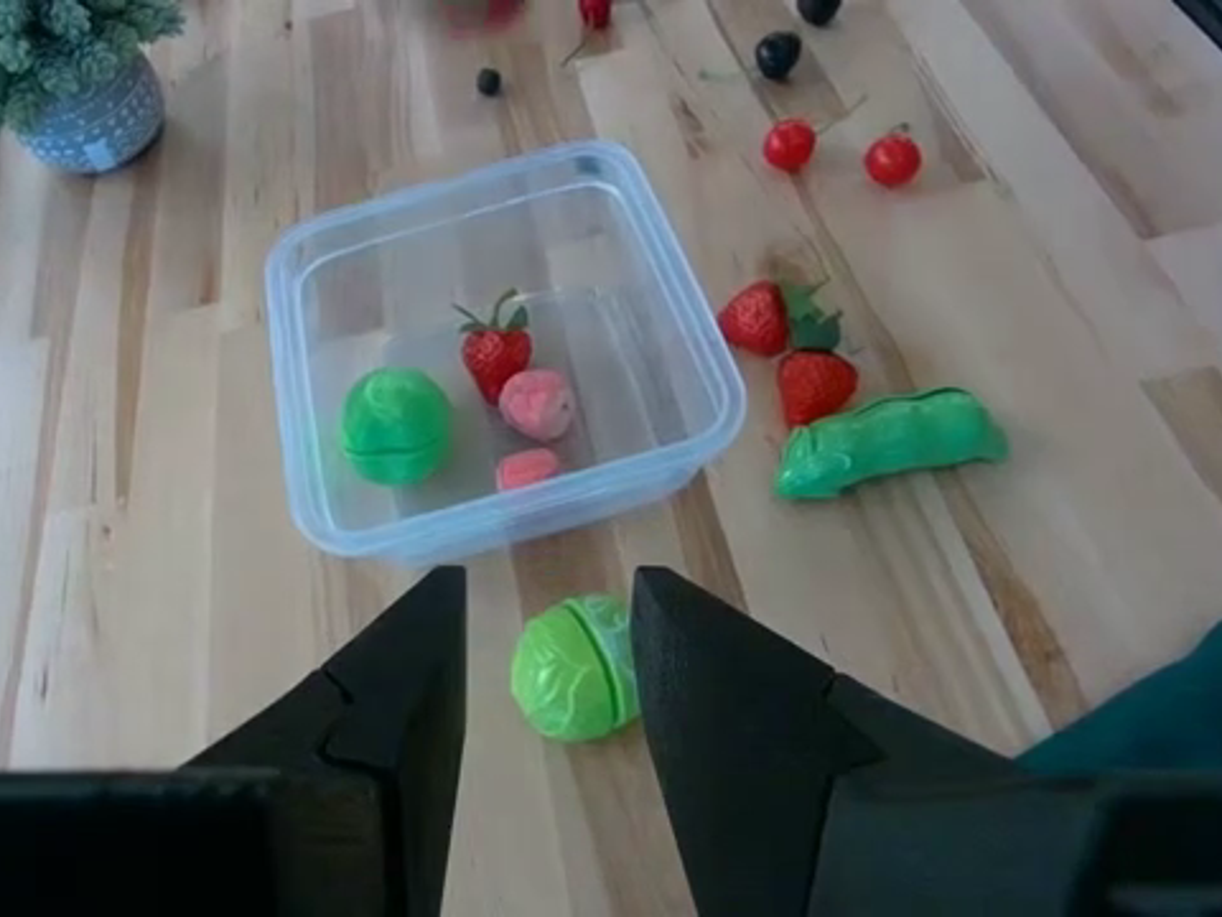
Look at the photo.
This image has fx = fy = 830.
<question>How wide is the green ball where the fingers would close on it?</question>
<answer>4.6 cm.</answer>
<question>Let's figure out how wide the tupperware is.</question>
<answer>17.9 cm.</answer>
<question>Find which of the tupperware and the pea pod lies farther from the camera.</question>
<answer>The tupperware.</answer>
